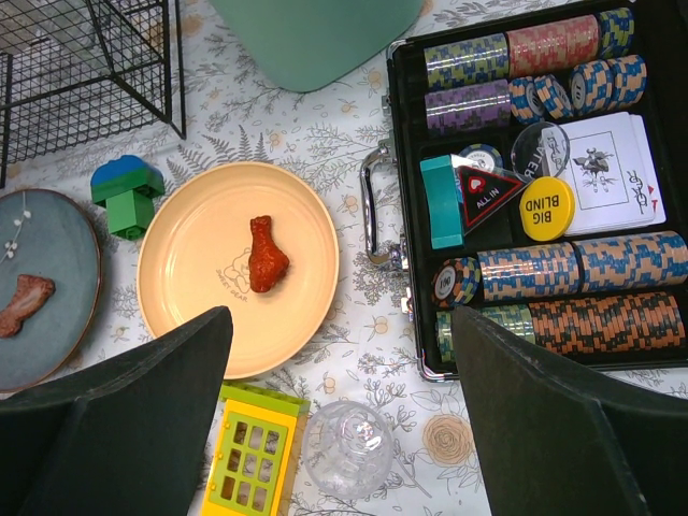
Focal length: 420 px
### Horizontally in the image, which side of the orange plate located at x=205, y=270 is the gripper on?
right

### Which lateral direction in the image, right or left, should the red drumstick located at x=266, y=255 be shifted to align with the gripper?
right

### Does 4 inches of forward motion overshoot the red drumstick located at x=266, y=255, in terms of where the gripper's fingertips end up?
no

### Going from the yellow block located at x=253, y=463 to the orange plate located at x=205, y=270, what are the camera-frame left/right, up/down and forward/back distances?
2.4 inches to the left; 6.1 inches up; 2.9 inches forward

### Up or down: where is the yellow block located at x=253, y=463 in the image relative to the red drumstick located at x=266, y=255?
down

